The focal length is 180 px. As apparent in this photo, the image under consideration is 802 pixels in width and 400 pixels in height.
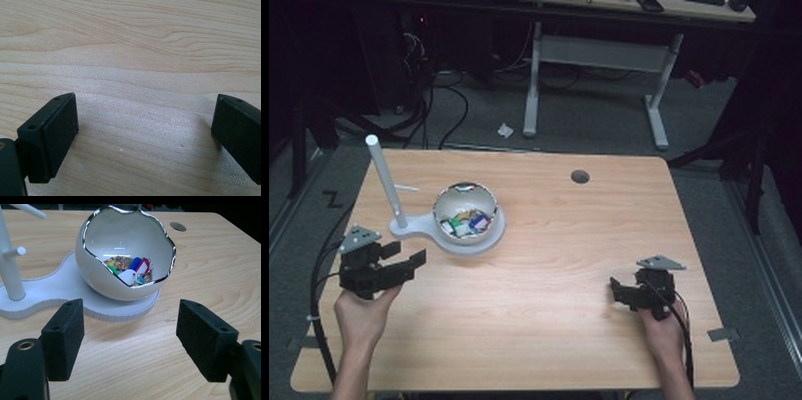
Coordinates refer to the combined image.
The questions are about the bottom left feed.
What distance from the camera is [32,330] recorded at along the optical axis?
0.212 metres

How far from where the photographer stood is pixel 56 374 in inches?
2.85

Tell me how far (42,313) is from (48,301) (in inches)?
0.73

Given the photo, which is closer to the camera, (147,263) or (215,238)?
(147,263)

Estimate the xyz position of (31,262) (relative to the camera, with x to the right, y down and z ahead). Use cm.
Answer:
(-16.6, -6.6, 28.1)

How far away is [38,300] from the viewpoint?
0.224 meters

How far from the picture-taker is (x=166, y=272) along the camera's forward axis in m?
0.247

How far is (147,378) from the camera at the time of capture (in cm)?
21.8

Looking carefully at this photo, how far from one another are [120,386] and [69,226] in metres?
0.336

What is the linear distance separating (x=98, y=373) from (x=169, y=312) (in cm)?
15.1

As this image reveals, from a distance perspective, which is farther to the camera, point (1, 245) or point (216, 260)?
point (216, 260)

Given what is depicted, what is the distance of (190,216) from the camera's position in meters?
0.581

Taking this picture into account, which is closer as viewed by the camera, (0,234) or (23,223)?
(0,234)

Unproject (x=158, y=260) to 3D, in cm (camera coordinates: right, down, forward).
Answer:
(4.2, -6.2, 27.4)

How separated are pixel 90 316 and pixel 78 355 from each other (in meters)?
0.058

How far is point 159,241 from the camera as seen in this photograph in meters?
0.270

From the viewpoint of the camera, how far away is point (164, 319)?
28.3 cm
